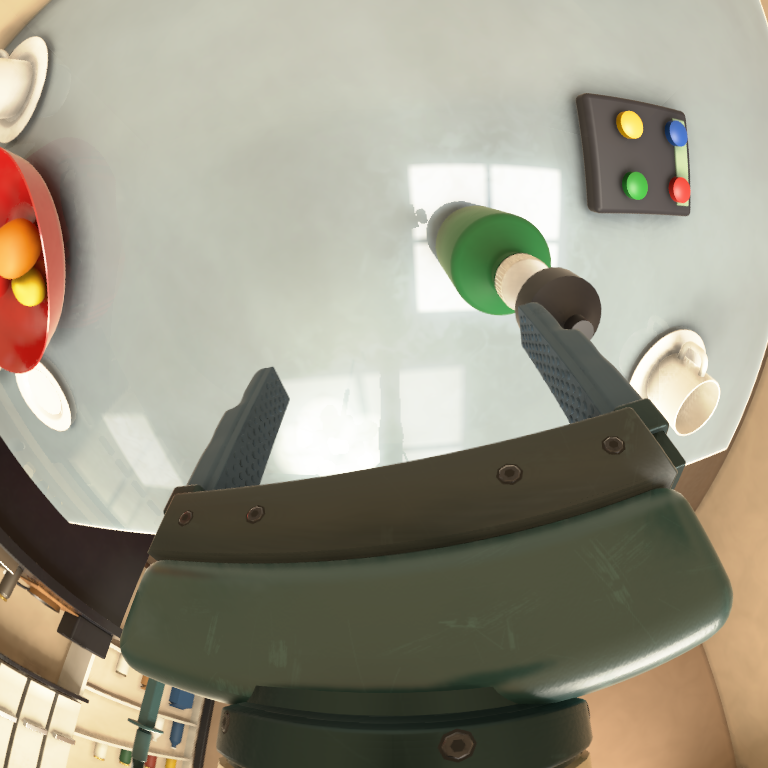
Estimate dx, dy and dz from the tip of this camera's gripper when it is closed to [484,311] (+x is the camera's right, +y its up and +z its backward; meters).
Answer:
(0.080, 0.049, -0.134)

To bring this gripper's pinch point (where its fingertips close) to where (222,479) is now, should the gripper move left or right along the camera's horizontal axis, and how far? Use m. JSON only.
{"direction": "left", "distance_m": 0.057}

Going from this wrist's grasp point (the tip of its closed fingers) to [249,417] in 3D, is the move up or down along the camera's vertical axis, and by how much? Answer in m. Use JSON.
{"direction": "down", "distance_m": 0.026}

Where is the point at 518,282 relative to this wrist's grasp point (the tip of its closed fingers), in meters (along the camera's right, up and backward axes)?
(0.086, 0.056, -0.066)

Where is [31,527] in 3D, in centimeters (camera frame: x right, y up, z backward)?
(-182.2, -74.2, -103.4)

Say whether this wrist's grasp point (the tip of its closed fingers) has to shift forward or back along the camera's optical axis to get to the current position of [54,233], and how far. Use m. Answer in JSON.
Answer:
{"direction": "forward", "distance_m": 0.117}

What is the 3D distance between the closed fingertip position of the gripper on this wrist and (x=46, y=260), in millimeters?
439

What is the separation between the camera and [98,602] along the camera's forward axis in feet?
4.26

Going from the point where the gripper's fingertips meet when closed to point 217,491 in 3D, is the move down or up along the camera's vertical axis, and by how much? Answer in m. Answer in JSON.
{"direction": "down", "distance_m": 0.039}

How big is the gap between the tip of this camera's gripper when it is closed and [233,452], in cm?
7.9

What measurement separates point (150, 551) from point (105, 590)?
8.012ft

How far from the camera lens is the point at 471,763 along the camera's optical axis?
0.02 meters

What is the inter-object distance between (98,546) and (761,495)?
14.401ft

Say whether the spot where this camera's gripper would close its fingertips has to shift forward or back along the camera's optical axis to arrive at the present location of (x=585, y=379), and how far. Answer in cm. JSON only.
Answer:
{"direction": "back", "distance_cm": 6.3}

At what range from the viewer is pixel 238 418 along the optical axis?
12.4 cm

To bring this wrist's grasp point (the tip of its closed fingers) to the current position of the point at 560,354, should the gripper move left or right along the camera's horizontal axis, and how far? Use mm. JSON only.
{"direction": "right", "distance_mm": 51}

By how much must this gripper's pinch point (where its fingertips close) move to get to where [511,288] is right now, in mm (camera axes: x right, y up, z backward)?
(81, 52, -68)

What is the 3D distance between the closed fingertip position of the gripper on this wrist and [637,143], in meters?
0.38

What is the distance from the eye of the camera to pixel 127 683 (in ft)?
4.80

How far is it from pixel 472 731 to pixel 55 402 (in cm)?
79.8
